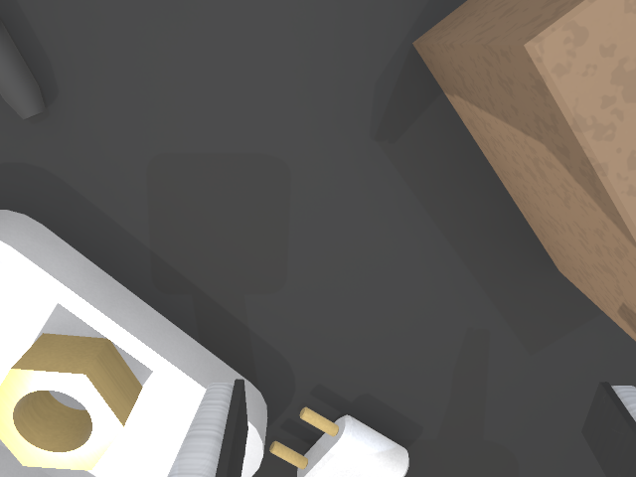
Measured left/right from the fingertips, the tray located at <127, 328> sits 8.1 cm to the left.
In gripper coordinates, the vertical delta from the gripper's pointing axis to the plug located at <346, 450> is 6.7 cm down.
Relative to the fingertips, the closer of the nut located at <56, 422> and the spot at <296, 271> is the spot at <296, 271>.
